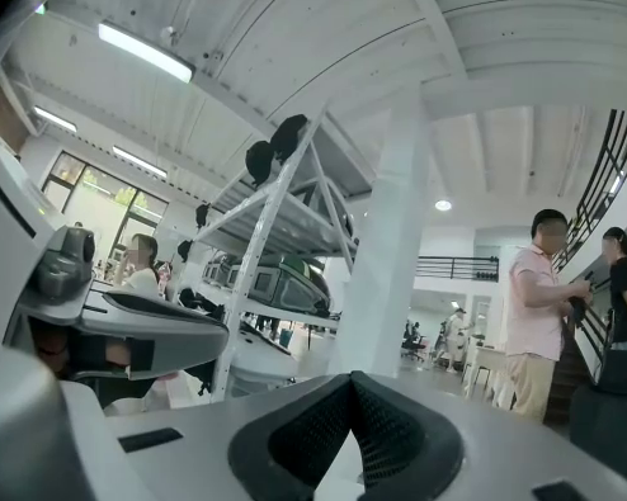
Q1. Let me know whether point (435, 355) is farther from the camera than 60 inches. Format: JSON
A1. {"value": true}

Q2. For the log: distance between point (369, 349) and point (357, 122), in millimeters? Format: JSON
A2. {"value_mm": 1979}

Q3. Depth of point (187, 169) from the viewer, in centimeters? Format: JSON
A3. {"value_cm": 303.4}

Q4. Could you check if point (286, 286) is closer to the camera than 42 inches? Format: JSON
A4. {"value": true}

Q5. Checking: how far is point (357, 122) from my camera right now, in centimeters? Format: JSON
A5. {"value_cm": 171.9}

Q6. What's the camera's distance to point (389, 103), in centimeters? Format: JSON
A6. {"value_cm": 141.2}

